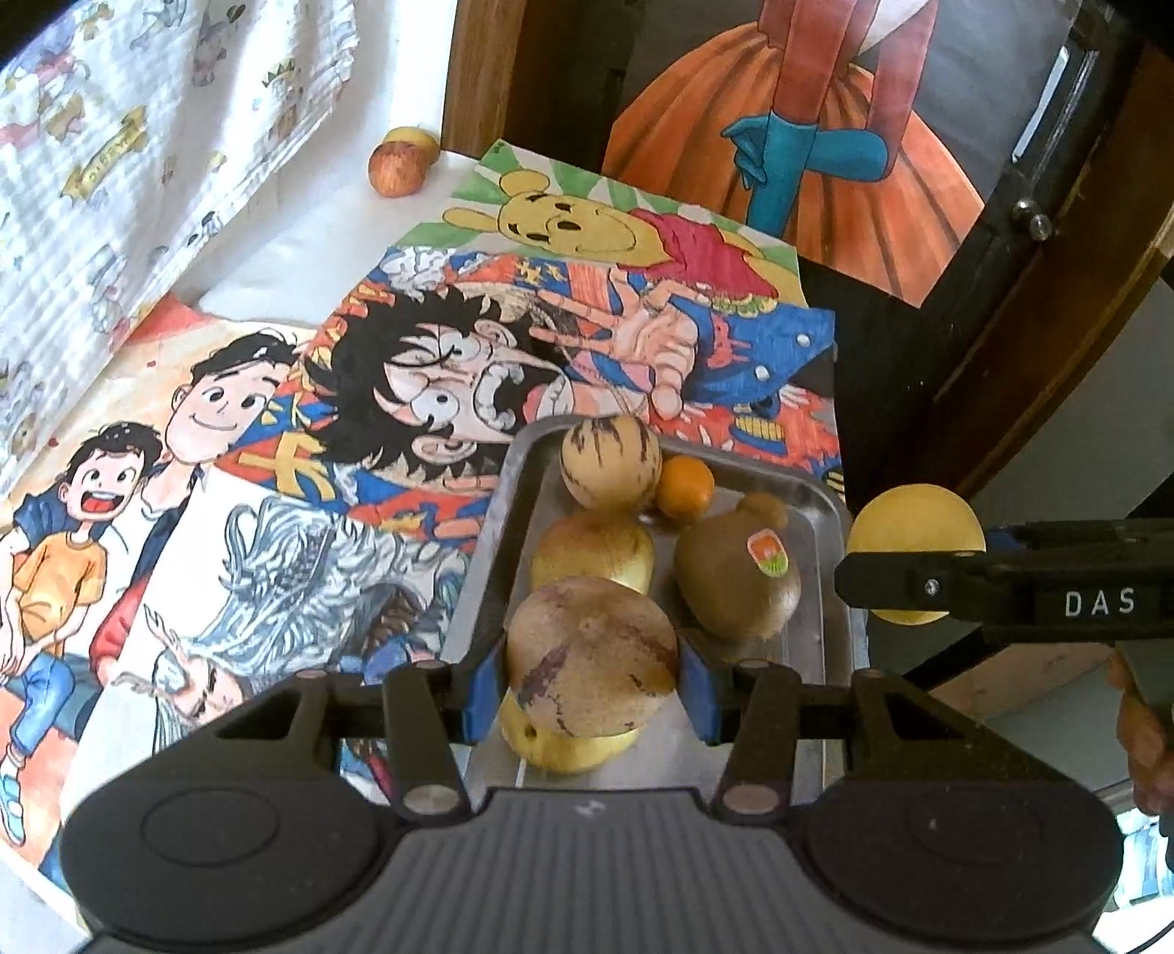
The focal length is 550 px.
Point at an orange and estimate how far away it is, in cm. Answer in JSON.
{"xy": [684, 489], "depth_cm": 27.6}
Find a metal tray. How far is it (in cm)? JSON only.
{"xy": [500, 507], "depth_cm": 26.4}
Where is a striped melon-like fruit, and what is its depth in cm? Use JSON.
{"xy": [610, 463], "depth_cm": 25.6}
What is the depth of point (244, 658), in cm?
19.9
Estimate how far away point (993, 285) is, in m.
0.696
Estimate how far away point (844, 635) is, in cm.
26.0
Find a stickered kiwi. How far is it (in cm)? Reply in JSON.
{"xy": [738, 580], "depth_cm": 23.0}
